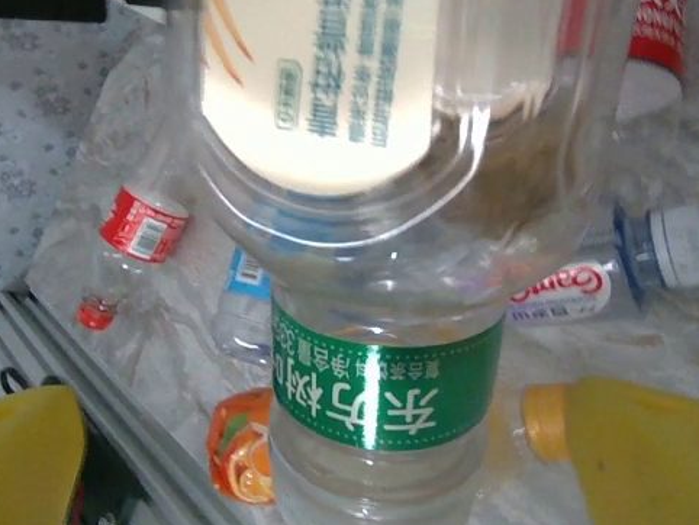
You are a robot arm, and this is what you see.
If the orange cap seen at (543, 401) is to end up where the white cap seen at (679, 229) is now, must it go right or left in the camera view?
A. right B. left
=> A
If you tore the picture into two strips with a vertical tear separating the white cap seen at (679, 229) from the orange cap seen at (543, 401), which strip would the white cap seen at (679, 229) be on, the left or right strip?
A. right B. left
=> A
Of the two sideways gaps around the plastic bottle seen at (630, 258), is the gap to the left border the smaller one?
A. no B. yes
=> A
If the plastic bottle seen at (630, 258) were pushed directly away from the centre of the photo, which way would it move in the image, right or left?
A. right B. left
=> A
